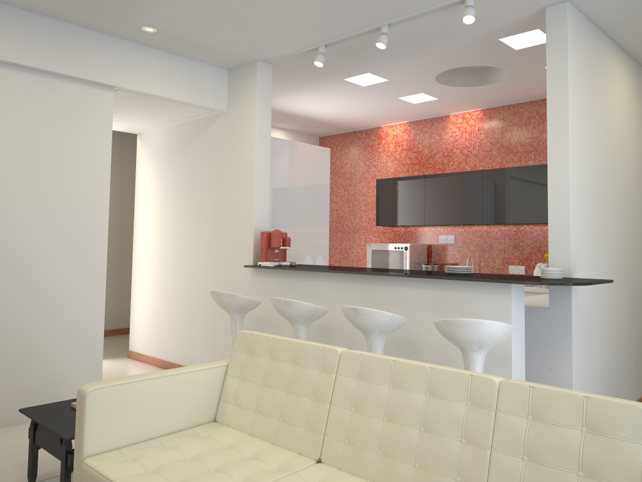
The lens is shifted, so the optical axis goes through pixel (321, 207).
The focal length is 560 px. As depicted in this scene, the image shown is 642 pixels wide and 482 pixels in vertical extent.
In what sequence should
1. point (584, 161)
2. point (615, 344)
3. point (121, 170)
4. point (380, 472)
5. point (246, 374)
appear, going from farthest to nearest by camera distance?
point (121, 170) > point (615, 344) > point (584, 161) > point (246, 374) > point (380, 472)

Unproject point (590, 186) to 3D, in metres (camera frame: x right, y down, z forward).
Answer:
(2.04, -0.17, 4.20)

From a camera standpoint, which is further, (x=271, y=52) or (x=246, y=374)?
(x=271, y=52)

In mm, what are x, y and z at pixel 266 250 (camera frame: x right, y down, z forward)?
(-497, 384, 5086)

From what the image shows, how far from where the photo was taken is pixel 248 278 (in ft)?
17.4

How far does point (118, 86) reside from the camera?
4844mm

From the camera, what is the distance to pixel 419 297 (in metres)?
3.97

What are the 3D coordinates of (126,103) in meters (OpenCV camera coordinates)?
(-1.90, -1.02, 5.45)

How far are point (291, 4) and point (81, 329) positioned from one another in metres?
3.13

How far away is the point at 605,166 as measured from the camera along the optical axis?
447 centimetres

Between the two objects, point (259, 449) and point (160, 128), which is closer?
point (259, 449)

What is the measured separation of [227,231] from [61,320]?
1.71 meters

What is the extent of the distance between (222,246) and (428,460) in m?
3.80

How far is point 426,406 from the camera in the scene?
221 cm

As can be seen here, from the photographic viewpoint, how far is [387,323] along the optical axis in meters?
3.60

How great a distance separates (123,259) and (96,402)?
6.32 meters

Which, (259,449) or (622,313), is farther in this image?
(622,313)

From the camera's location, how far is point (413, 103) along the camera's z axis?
6.94 m

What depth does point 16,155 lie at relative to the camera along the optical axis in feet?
14.2

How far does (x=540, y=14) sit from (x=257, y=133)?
105 inches

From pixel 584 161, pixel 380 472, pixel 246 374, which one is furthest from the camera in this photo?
pixel 584 161

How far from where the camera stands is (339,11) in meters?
4.25

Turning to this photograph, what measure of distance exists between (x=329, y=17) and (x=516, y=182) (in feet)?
10.5
